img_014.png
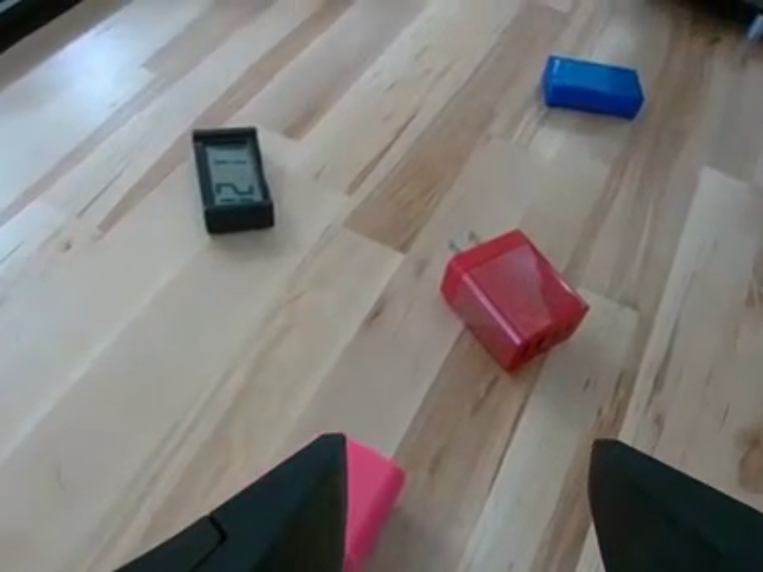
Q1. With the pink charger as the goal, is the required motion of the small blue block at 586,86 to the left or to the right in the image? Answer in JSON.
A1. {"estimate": "left"}

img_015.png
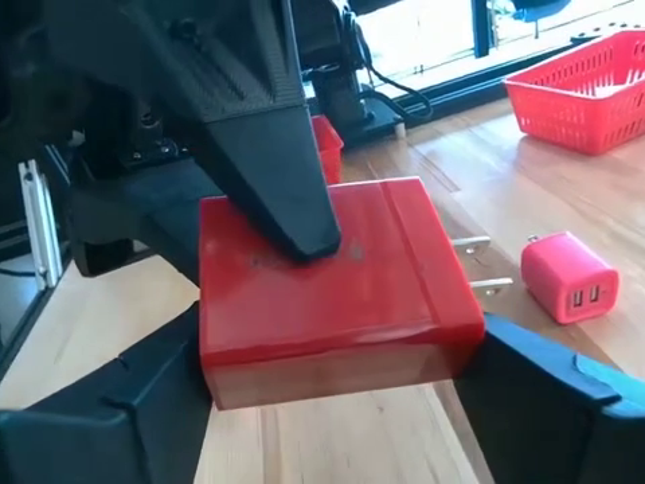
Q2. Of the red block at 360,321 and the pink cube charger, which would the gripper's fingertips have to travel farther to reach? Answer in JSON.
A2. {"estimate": "pink cube charger"}

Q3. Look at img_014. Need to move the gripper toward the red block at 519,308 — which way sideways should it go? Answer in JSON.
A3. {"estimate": "right"}

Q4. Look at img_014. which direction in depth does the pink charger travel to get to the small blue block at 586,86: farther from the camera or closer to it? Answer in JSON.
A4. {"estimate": "farther"}

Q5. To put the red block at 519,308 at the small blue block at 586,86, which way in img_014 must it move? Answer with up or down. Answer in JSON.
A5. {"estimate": "up"}

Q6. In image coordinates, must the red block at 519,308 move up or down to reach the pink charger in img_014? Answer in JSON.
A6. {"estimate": "down"}

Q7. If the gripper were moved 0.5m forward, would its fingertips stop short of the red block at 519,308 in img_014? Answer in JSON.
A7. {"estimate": false}

